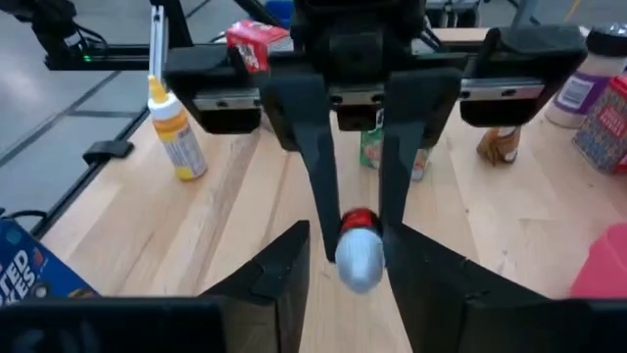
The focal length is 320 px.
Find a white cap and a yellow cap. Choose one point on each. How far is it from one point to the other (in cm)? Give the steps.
White cap: pixel (360, 260), depth ≈ 11.2 cm
Yellow cap: pixel (155, 87), depth ≈ 30.0 cm
Gap across the image ≈ 20.4 cm
Depth gap = 30.0 - 11.2 = 18.8 cm
Straight-line distance = √(gap across the image² + depth gap²) = √(20.4² + 18.8²) = 27.7 cm
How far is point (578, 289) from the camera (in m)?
0.234
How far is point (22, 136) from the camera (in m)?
1.952
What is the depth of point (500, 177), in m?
0.340
